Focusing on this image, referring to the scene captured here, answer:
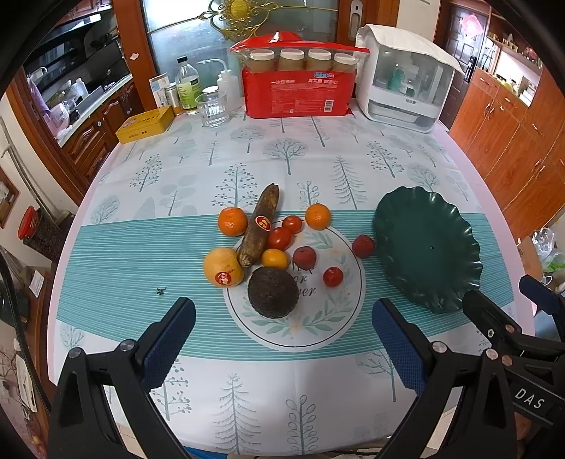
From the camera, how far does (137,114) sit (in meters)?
1.40

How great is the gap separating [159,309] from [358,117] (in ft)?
2.21

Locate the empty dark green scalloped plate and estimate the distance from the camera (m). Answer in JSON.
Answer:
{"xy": [425, 243], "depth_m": 0.320}

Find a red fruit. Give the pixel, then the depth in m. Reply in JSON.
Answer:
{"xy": [363, 245], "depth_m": 0.301}

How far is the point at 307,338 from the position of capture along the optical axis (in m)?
0.26

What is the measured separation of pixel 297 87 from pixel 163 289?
1.704 ft

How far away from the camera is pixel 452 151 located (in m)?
0.49

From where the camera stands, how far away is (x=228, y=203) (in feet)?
1.22

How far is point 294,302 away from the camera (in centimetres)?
24.8

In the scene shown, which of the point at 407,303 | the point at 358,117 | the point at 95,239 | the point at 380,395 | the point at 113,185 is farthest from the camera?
the point at 358,117

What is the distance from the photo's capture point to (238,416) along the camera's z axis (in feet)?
0.68

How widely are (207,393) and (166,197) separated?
1.165 feet

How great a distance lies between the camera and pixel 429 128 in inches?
19.65

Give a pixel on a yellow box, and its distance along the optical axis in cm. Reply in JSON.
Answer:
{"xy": [145, 124], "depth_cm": 48.3}

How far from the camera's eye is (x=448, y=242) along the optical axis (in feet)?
1.04

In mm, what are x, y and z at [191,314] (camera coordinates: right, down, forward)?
(-49, 41, 105)

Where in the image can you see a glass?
[212,108]

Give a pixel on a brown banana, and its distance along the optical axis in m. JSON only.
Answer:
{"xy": [260, 224], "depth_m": 0.311}

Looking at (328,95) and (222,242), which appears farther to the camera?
(328,95)

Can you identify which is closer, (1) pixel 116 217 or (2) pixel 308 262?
(2) pixel 308 262

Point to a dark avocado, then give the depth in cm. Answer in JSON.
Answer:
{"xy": [272, 297], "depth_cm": 23.6}

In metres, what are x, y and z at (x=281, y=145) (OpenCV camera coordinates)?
(0.002, -0.209, 0.455)

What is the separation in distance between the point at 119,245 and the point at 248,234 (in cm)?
26.5
